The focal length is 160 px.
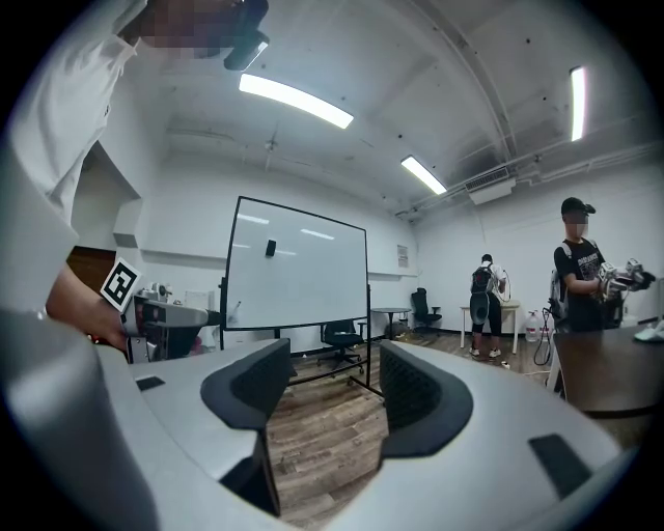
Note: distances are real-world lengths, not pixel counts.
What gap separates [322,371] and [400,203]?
389.3 cm

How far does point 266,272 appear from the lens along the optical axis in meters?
1.057

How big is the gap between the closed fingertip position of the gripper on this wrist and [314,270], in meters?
1.180

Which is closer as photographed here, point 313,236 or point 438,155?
point 313,236

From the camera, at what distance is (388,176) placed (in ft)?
9.858

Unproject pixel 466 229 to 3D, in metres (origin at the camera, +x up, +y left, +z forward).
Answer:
(0.860, -3.325, 3.175)

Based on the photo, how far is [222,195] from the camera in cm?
205.8

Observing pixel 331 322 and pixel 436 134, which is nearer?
pixel 331 322

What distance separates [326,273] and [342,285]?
0.201 metres

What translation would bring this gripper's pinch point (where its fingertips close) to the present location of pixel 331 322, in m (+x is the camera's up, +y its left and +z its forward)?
(-0.439, 0.008, 1.173)

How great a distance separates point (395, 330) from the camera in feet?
10.780

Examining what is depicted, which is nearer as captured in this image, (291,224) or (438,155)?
(291,224)

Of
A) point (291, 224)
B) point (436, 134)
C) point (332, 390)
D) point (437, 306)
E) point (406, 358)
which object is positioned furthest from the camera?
point (437, 306)

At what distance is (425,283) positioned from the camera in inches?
160.92

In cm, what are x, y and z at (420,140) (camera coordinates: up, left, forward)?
(215.5, -152.2, 209.4)

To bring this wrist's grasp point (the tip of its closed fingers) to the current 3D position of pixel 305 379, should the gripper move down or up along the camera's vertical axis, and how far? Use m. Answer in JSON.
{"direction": "down", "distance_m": 0.891}

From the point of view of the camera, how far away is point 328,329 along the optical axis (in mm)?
2459

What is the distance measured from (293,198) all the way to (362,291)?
6.958ft

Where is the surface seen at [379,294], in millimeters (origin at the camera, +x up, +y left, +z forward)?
(-683, -1046, 3453)

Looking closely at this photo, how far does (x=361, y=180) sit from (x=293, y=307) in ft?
9.454

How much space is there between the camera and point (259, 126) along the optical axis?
164.8 centimetres

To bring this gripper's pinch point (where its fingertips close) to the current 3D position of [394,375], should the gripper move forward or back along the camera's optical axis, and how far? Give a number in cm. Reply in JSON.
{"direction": "back", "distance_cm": 3.5}

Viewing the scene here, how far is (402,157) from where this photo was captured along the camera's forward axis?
2.485m

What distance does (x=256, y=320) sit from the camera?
966 mm

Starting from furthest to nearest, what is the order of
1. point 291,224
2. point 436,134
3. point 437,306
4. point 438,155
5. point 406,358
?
point 437,306, point 438,155, point 436,134, point 291,224, point 406,358

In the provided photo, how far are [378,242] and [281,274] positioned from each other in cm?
291.8

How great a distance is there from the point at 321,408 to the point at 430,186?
3.606 m
